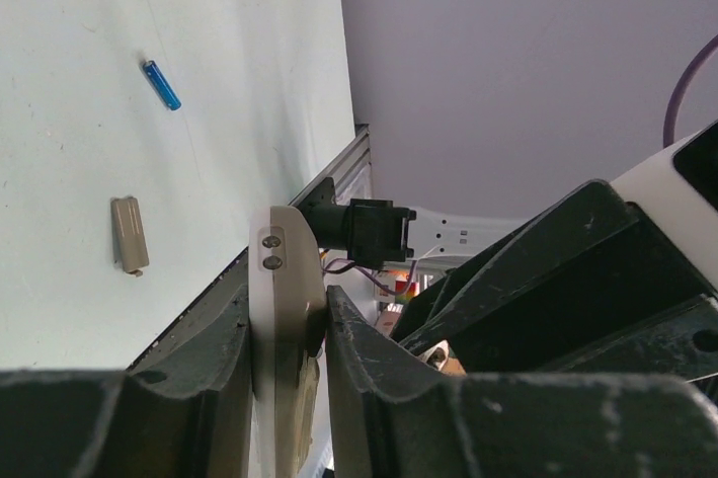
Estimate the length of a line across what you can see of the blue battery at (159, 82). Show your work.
Actual size ≈ 4.2 cm
Edge pixels: (146, 62), (177, 108)
Size in pixels = √((177 - 146)² + (108 - 62)²) = 55 px
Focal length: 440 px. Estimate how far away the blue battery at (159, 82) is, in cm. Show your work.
Distance = focal length · actual size / size in pixels = 440 · 4.2 / 55 = 33.6 cm
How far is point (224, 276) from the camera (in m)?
0.46
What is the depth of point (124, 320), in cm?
34.7
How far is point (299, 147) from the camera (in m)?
0.60
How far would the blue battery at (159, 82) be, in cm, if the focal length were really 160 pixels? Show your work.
Distance = focal length · actual size / size in pixels = 160 · 4.2 / 55 = 12.2 cm
